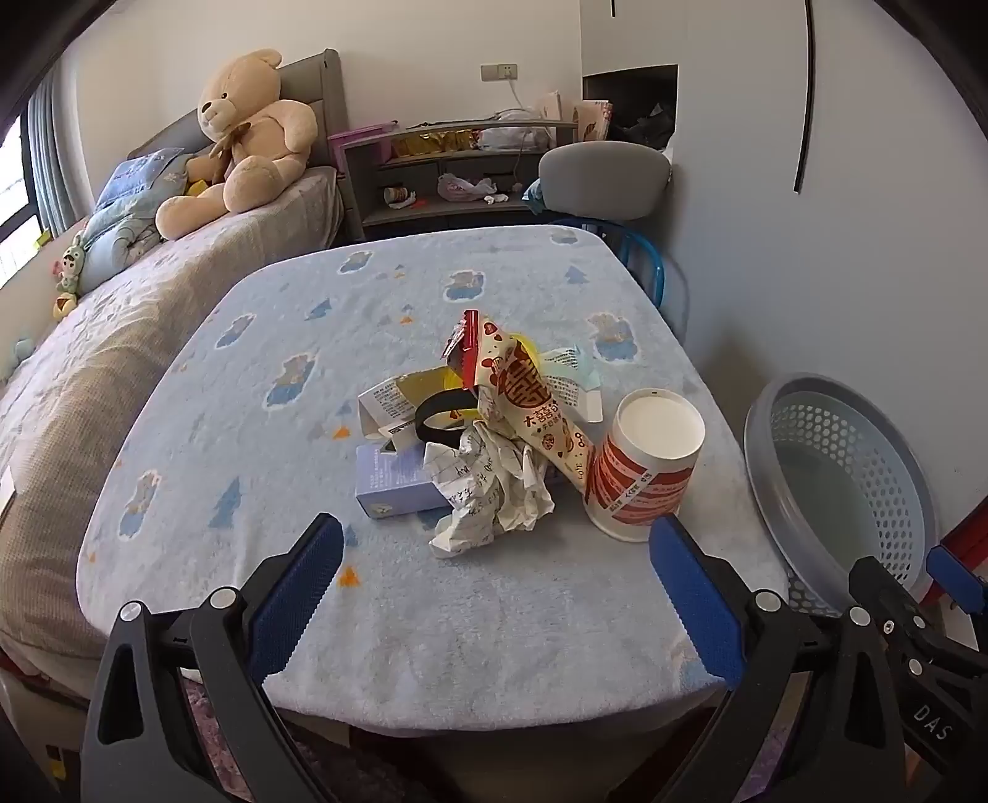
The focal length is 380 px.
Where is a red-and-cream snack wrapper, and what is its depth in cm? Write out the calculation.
Location: (516, 403)
Edges: (459, 322), (581, 492)
Apparent size = √((581 − 459)² + (492 − 322)²) = 209 px
Physical size ≈ 11.9 cm
Distance from the camera = focal length × physical size ÷ apparent size = 380 × 11.9 ÷ 209 = 21.6 cm
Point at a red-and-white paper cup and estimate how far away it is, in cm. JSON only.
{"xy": [649, 449], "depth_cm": 18.4}
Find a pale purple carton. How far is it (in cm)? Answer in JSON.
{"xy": [393, 483], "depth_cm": 23.4}
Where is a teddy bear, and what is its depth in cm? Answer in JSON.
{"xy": [283, 134], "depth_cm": 98.4}
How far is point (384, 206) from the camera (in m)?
1.274
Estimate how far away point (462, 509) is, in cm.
20.8
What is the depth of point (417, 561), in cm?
22.9
